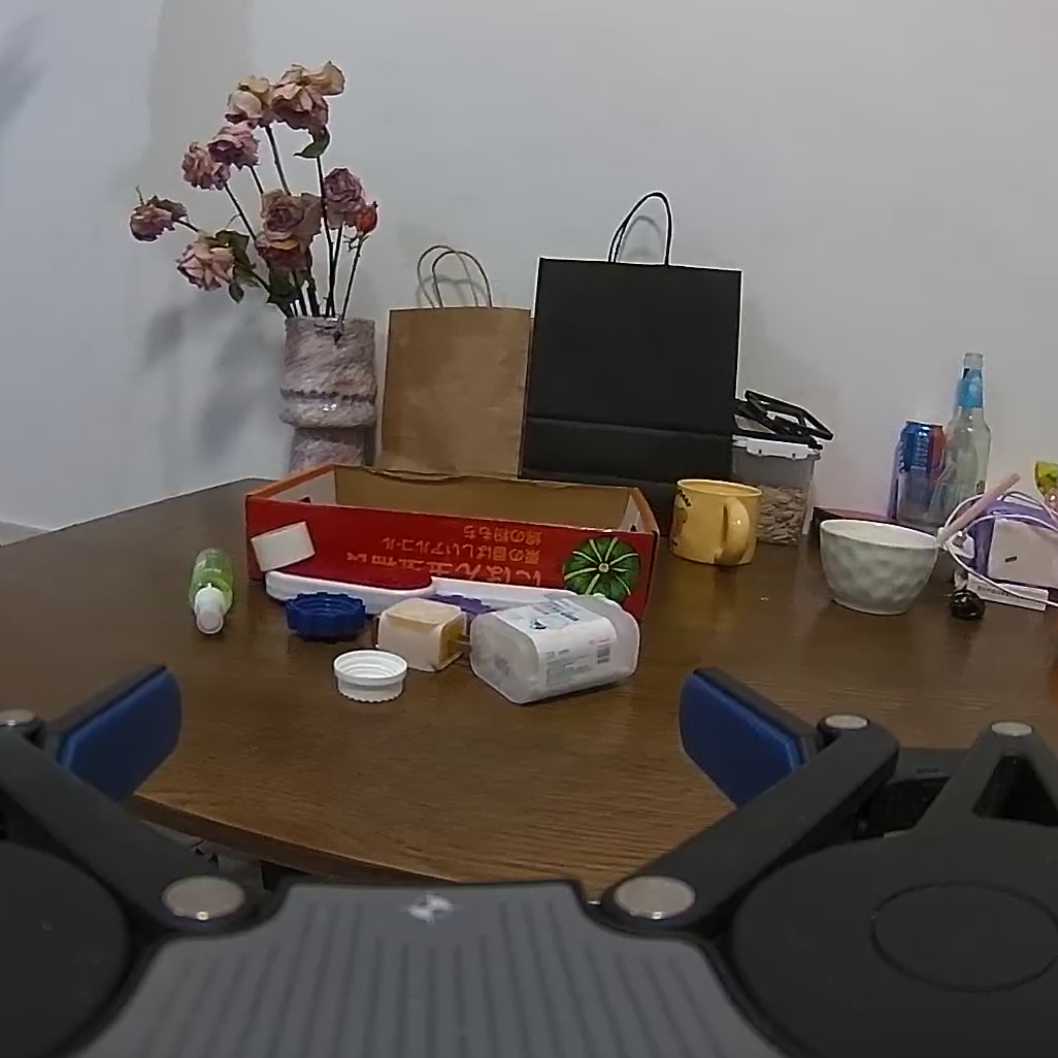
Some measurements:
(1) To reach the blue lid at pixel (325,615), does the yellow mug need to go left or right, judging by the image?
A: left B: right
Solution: A
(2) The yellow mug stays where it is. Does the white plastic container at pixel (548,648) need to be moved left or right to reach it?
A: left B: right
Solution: B
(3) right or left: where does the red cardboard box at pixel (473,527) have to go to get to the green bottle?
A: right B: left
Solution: B
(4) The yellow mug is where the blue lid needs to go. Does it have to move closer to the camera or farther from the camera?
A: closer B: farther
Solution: B
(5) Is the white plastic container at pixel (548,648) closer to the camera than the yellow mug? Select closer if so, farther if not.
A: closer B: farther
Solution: A
